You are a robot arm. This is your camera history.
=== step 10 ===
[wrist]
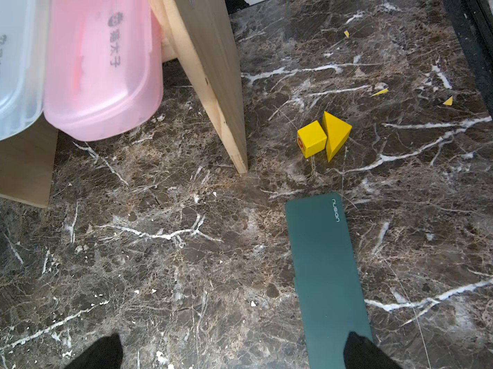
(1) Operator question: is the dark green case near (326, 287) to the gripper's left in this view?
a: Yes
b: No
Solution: b
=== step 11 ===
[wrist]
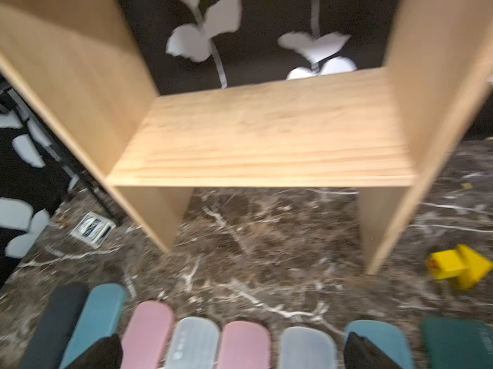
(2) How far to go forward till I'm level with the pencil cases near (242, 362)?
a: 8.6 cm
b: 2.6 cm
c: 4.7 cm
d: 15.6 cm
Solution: d
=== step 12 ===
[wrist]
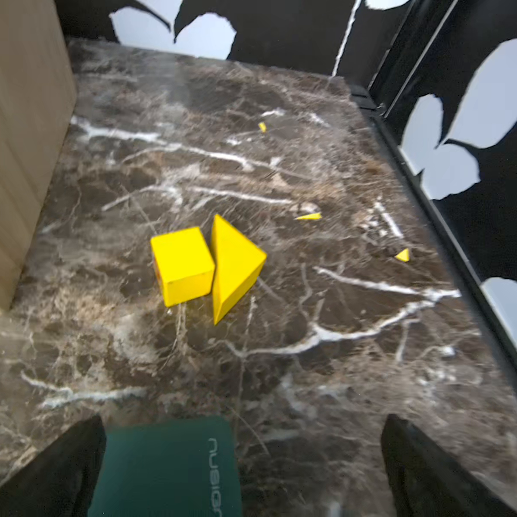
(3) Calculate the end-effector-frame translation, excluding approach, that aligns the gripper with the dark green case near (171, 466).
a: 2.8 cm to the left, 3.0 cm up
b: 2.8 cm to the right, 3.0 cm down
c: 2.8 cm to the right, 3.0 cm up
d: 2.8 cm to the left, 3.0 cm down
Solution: d
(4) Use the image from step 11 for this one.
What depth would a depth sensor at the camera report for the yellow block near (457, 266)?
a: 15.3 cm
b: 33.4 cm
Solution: b
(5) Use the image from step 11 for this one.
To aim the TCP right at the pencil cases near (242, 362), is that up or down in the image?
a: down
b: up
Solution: a
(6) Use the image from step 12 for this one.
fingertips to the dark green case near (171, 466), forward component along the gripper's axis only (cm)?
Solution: 0.7 cm
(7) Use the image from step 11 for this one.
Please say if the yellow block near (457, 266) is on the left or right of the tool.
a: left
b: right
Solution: b
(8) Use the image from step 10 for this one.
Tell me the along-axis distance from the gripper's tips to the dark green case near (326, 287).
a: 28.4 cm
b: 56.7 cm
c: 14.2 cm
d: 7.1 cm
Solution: c
